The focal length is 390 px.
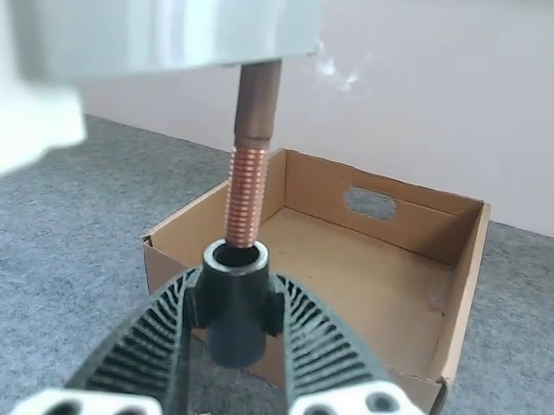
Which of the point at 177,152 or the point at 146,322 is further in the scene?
the point at 177,152

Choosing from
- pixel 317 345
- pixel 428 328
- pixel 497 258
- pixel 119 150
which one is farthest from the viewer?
pixel 119 150

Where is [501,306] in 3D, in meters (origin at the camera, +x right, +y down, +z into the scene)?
(0.172, 0.079, 0.312)

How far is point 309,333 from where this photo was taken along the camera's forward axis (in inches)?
3.74

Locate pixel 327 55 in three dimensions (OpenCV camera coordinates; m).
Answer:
(0.045, -0.162, 0.416)

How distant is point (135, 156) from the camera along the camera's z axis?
493 mm

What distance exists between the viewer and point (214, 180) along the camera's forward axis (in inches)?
17.97

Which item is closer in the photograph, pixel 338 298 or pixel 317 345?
pixel 317 345

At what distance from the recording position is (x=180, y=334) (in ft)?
0.31

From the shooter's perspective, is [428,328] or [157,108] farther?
[157,108]

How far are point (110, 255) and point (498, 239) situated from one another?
1.202 ft

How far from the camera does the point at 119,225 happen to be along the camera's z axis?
363 mm

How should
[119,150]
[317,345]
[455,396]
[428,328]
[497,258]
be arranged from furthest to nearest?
[119,150] > [497,258] > [428,328] > [455,396] > [317,345]

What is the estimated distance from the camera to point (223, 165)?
0.49 meters

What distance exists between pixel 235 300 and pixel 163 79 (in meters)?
0.48

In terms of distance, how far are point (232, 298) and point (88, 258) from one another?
26.0 cm

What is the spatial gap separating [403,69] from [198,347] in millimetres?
318

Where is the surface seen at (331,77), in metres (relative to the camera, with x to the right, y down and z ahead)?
(0.051, -0.142, 0.425)

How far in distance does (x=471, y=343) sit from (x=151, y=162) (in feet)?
1.28

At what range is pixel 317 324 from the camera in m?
0.10

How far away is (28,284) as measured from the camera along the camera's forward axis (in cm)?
29.0

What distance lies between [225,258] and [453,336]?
5.36 inches

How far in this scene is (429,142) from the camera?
41.4 cm
